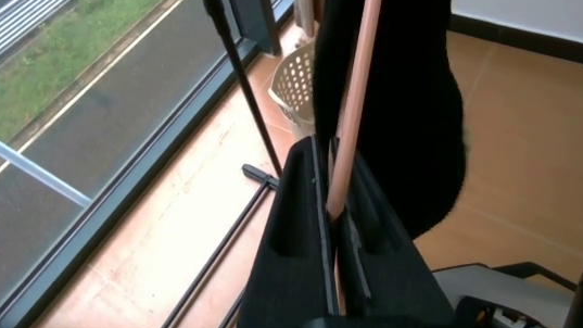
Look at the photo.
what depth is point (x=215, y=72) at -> It's 162.7 cm away.
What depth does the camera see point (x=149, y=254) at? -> Around 126.9 cm.
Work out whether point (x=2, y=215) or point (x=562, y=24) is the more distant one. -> Point (x=562, y=24) is further away.
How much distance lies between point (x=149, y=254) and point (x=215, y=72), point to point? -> Roughly 84.1 cm.
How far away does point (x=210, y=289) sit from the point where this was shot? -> Roughly 117.3 cm.
